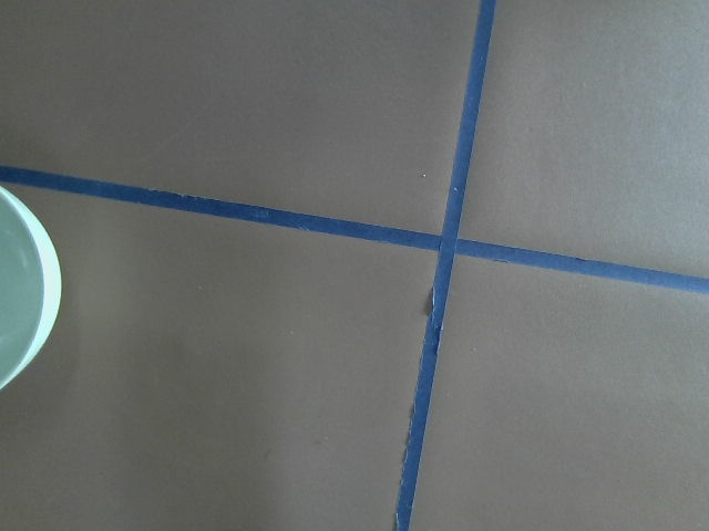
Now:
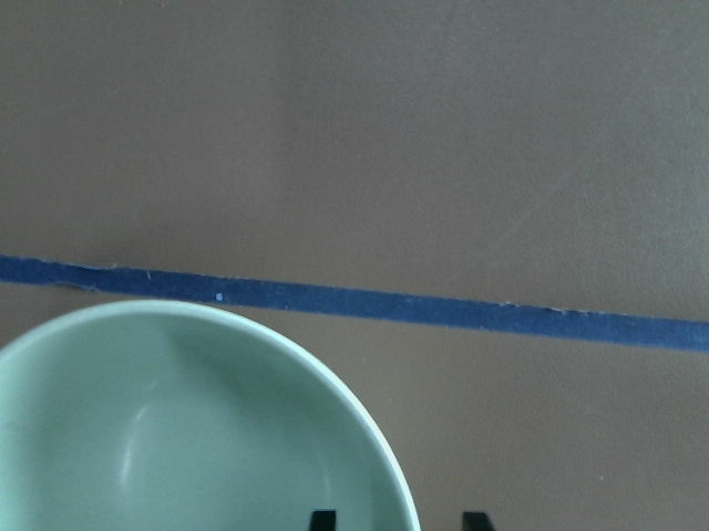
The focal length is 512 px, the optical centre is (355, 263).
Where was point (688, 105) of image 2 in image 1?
[258, 88]
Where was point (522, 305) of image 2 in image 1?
[162, 191]
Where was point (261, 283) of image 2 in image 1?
[11, 168]
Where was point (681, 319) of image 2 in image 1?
[247, 204]
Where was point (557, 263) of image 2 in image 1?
[182, 169]
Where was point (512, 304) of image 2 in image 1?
[156, 190]
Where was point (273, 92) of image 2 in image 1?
[24, 57]
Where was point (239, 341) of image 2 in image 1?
out of view
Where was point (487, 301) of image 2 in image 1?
[143, 187]
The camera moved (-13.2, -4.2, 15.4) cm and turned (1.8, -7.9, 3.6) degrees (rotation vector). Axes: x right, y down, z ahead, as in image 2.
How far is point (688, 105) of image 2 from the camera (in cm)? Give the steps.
In image 1: (258, 88)
Lens distortion: small
With the camera's turn undone = (258, 88) rotated by (-1.8, 7.9, -3.6) degrees = (320, 113)
Shift in x = 320 − 688 = -368 px
Pixels from centre = 320 − 355 = -35 px
Depth = (focal length × move right − pixels from centre × move ahead) / shift = (512 × (-13.2) − (-35) × 15.4) / (-368) = (-6758.4 − (-539)) / (-368) = -6219.4 / (-368) = 16.9 cm
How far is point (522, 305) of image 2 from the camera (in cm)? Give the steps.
In image 1: (162, 191)
Lens distortion: small
With the camera's turn undone = (162, 191) rotated by (-1.8, 7.9, -3.6) degrees = (236, 219)
Shift in x = 236 − 522 = -286 px
Pixels from centre = 236 − 355 = -119 px
Depth = (focal length × move right − pixels from centre × move ahead) / shift = (512 × (-13.2) − (-119) × 15.4) / (-286) = (-6758.4 − (-1832.6)) / (-286) = -4925.8 / (-286) = 17.2 cm
